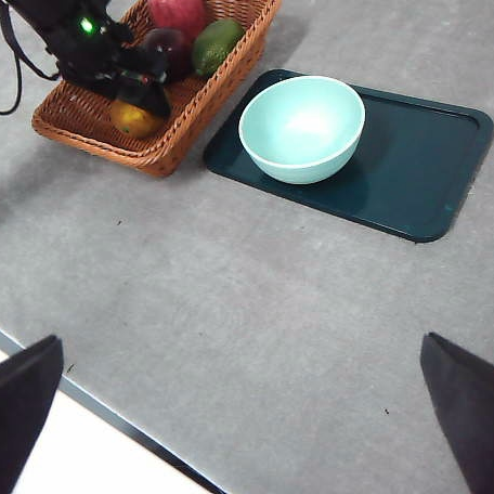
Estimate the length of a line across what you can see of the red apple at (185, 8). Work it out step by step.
True size ~ 6.4 cm
Opposite edges: (156, 25), (201, 0)
Apparent size = sqrt((201 - 156)**2 + (25 - 0)**2) = 51 px
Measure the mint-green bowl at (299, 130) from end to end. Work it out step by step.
True size ~ 11.9 cm
Opposite edges: (255, 164), (353, 90)
Apparent size = sqrt((353 - 255)**2 + (164 - 90)**2) = 123 px
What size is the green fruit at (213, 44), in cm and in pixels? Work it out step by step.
True size ~ 7.2 cm
Opposite edges: (195, 69), (232, 20)
Apparent size = sqrt((232 - 195)**2 + (69 - 20)**2) = 61 px
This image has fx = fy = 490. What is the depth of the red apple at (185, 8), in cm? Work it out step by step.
Depth = focal length * true size / apparent size = 490 * 6.4 / 51 = 61.5 cm
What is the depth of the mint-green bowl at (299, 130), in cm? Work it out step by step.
Depth = focal length * true size / apparent size = 490 * 11.9 / 123 = 47.4 cm
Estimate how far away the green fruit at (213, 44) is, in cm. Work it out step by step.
Depth = focal length * true size / apparent size = 490 * 7.2 / 61 = 57.8 cm
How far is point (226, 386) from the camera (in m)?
0.401
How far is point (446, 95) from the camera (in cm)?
51.6
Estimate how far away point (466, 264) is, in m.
0.412
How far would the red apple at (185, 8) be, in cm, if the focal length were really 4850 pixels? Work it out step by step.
Depth = focal length * true size / apparent size = 4850 * 6.4 / 51 = 608.6 cm
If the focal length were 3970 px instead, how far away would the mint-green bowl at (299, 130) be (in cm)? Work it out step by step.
Depth = focal length * true size / apparent size = 3970 * 11.9 / 123 = 384.1 cm
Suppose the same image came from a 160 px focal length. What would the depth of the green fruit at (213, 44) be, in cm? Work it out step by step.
Depth = focal length * true size / apparent size = 160 * 7.2 / 61 = 18.9 cm
